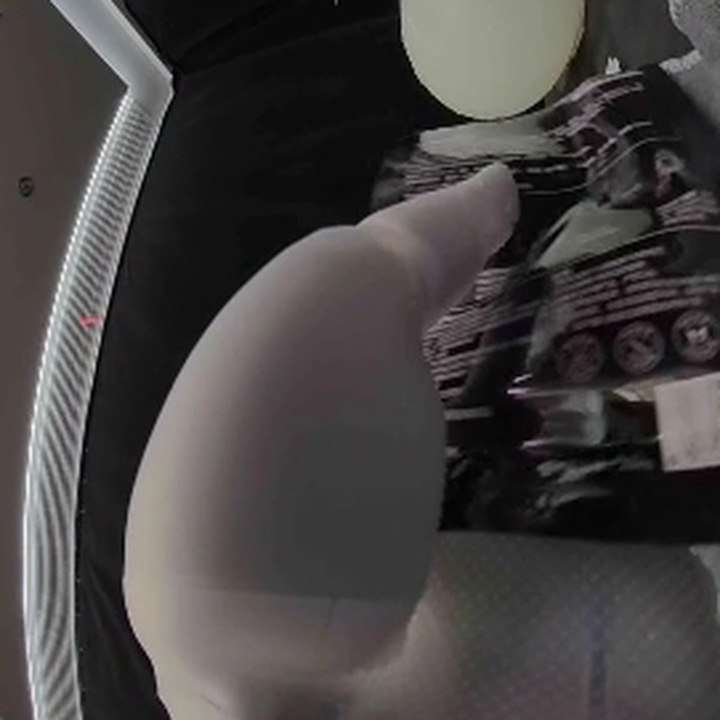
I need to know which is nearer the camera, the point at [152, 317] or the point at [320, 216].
the point at [320, 216]
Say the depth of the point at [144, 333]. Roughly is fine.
Estimated at 117 centimetres.
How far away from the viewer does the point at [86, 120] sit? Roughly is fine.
That's 112 centimetres.
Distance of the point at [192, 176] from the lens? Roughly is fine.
The camera is 122 centimetres from the point at [192, 176].
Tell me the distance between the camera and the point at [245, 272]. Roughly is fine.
Depth: 98 centimetres.
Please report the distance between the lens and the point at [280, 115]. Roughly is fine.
It's roughly 106 centimetres from the lens.
